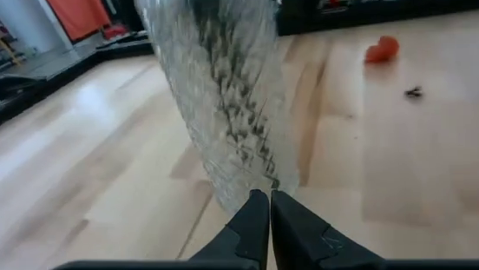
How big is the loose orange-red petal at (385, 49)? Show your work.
Actual size ≈ 2.8 cm
Edge pixels: (368, 49), (397, 49)
Size in the image = 397 − 368 = 29 px
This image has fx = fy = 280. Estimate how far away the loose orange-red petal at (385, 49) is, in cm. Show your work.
Depth = focal length × actual size / size in the image = 280 × 2.8 / 29 = 27.0 cm
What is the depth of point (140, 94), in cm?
37.7
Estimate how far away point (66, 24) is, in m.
4.639
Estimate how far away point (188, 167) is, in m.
0.220
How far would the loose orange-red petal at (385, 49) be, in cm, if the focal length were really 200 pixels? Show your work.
Depth = focal length × actual size / size in the image = 200 × 2.8 / 29 = 19.3 cm
